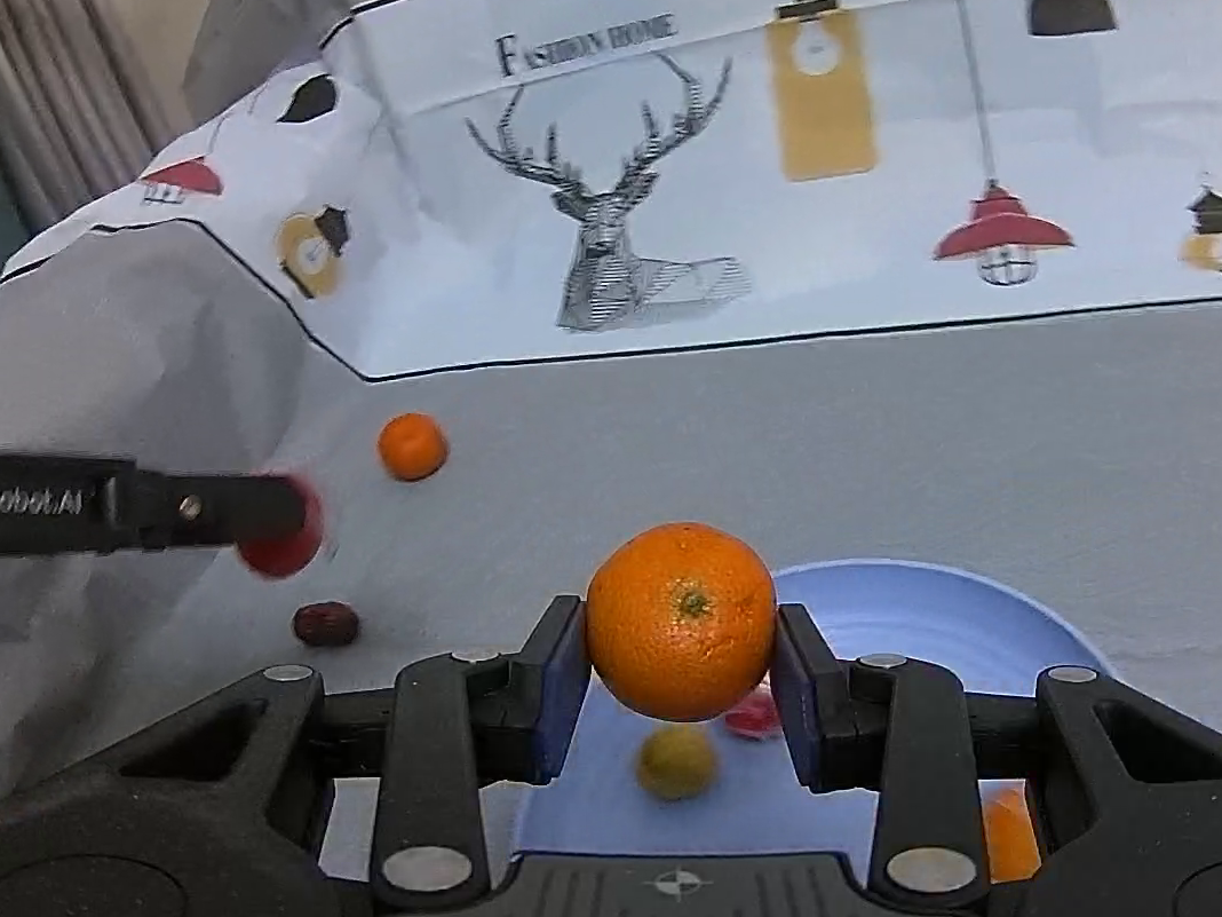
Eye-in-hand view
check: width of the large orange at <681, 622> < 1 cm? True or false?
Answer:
False.
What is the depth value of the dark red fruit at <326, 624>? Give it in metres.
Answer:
Approximately 0.358 m.
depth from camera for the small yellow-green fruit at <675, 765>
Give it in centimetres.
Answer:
Approximately 26.2 cm.
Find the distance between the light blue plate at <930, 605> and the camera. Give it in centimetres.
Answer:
Approximately 28.6 cm.
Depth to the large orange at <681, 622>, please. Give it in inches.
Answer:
Approximately 5.0 in.
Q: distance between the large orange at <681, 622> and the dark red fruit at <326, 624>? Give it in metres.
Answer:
Approximately 0.289 m.
